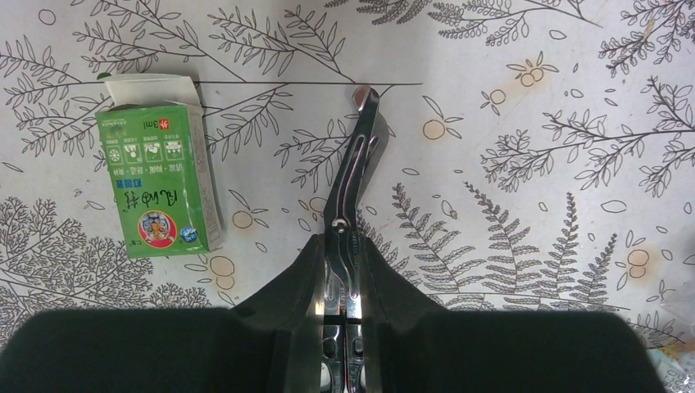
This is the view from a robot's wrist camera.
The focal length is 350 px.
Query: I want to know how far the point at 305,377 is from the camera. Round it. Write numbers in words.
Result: three inches
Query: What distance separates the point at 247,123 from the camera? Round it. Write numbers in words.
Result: six inches
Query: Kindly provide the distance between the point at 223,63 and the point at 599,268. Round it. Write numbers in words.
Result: seven inches
